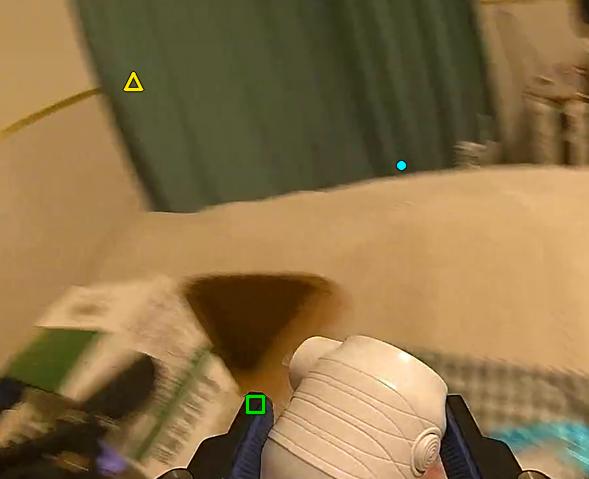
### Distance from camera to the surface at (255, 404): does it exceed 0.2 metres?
nope

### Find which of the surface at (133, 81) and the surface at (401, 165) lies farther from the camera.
the surface at (401, 165)

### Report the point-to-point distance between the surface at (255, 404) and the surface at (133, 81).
roughly 1.36 metres

